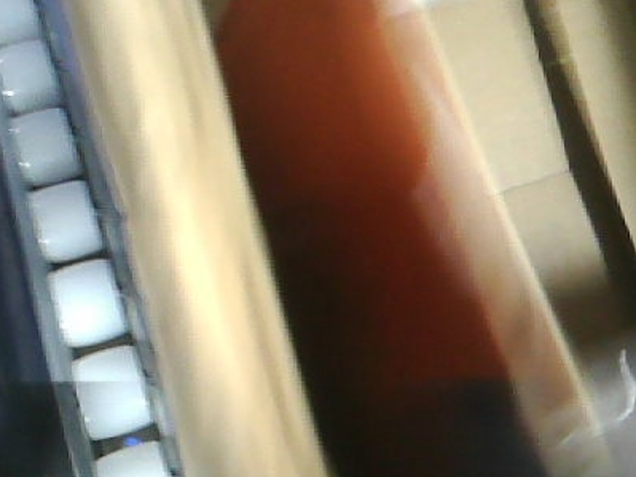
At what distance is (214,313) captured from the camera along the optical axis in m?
0.084

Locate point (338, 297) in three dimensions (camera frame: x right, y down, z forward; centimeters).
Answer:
(0.5, 1.4, 19.0)

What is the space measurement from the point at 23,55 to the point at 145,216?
10.83 inches

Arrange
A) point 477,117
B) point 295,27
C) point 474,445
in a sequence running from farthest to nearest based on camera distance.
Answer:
1. point 477,117
2. point 295,27
3. point 474,445

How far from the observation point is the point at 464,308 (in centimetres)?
14.4

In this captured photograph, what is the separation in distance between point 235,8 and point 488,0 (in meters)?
0.131

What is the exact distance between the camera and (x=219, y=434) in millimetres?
81

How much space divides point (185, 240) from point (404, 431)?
0.325 feet

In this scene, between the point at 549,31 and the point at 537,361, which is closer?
the point at 537,361

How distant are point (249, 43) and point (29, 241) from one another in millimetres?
155

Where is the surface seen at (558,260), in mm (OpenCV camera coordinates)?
(86, 8, 293)

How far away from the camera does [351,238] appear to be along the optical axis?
0.568ft

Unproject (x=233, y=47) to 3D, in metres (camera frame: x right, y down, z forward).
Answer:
(-0.022, -0.050, 0.203)

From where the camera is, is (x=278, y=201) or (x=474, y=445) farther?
(x=278, y=201)

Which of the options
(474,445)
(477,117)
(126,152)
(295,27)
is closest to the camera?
(126,152)

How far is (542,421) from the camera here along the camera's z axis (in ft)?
0.433

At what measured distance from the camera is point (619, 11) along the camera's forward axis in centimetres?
31.5

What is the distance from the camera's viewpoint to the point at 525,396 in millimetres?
133

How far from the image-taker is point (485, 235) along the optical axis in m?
0.143

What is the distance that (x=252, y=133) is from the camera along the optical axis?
0.642 feet

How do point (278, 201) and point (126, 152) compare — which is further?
point (278, 201)

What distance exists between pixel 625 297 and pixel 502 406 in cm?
19.1

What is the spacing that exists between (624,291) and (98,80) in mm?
255
